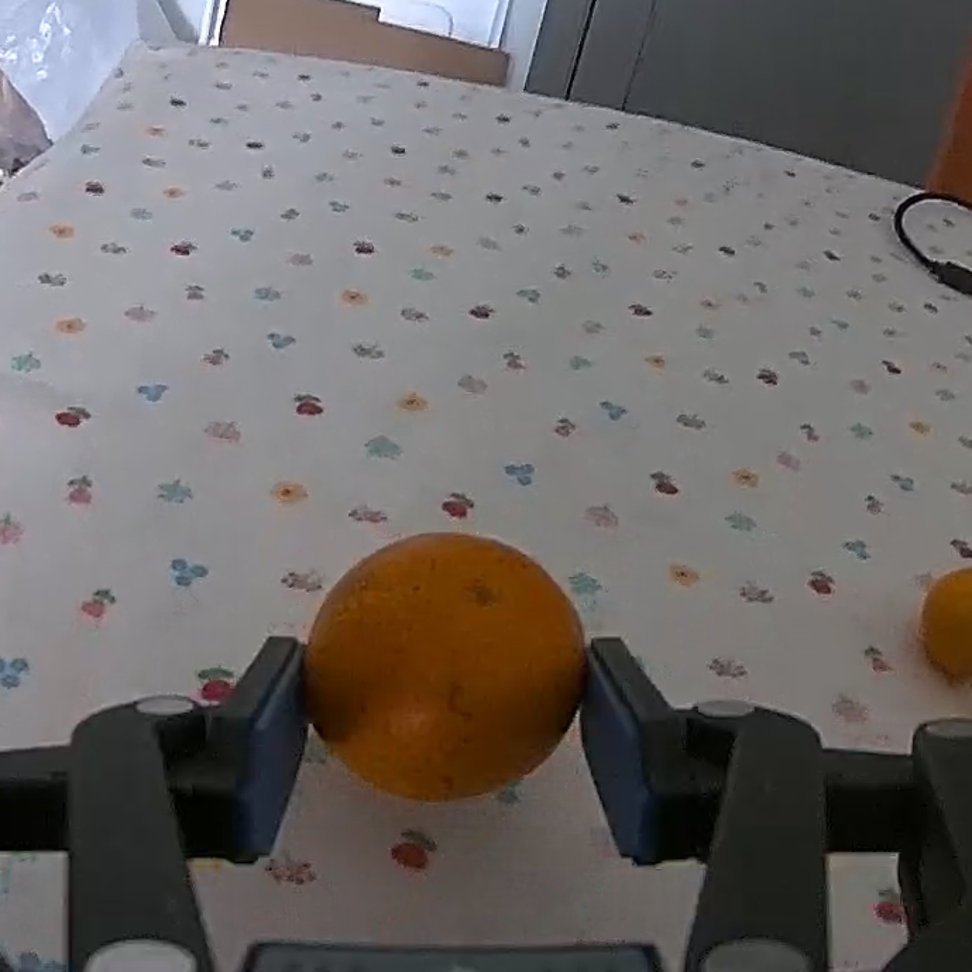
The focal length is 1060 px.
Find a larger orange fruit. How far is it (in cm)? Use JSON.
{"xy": [449, 652], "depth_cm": 13.1}
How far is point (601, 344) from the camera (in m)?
0.30
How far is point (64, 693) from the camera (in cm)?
16.9
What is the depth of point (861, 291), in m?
0.39
